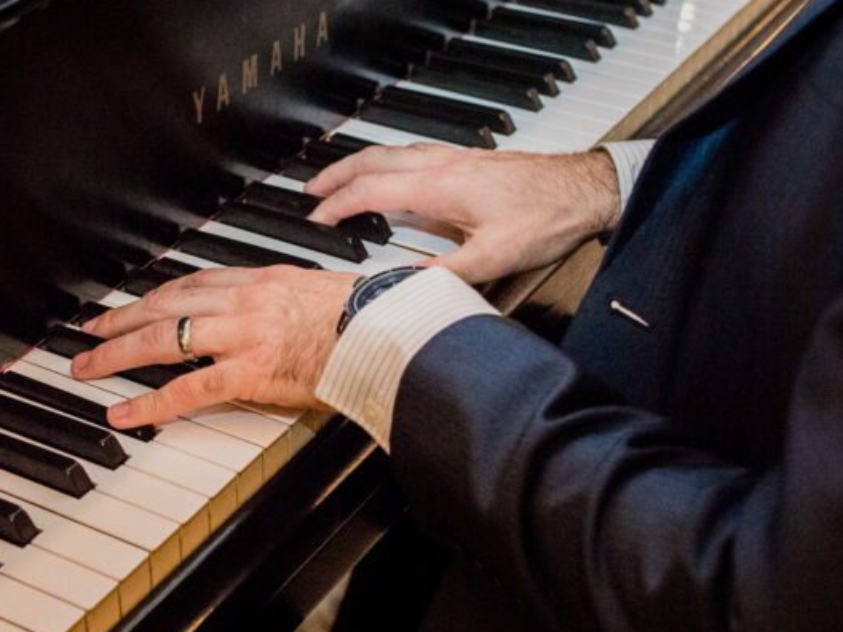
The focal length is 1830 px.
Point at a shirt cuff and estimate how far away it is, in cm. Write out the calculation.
Location: (391, 345)
Opposite edges: (337, 410), (454, 273)
Size in pixels = sqrt((454 - 337)^2 + (410 - 273)^2) = 180 px
Real size: about 8.3 cm
Depth = focal length * real size / size in pixels = 1830 * 8.3 / 180 = 84.4 cm
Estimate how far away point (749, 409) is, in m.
0.824
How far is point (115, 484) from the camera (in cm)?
87.5
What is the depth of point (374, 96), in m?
1.175
